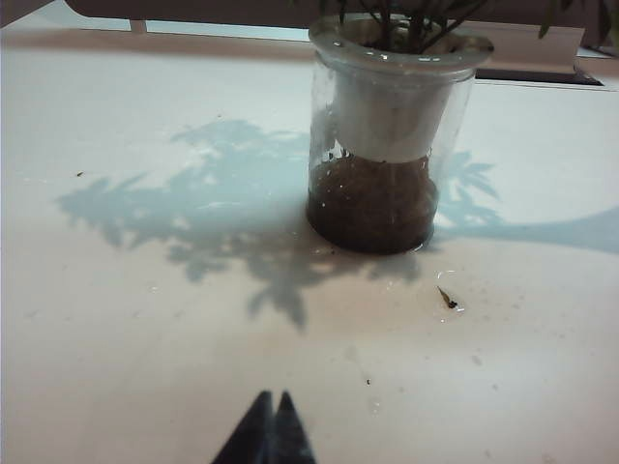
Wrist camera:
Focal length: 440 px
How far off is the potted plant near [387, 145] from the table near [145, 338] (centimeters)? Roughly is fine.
18 cm.
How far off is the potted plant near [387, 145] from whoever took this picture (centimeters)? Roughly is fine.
27 cm.
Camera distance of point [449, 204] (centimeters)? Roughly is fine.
37 cm.
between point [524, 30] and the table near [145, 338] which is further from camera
Point [524, 30].
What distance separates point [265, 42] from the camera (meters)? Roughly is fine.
0.70 m.
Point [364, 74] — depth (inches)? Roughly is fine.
9 in.
